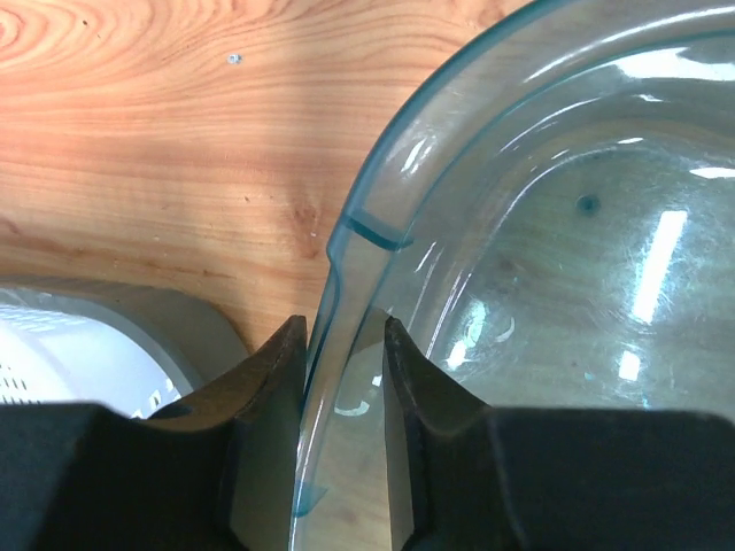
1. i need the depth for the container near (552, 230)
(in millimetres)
174 mm.
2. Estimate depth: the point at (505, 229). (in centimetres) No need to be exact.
18 cm.
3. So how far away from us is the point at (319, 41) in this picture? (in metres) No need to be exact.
0.18 m.
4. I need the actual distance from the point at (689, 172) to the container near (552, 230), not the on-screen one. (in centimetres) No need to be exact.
5 cm.
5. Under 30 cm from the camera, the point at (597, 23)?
Yes.
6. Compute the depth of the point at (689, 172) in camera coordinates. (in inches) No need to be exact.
6 in.
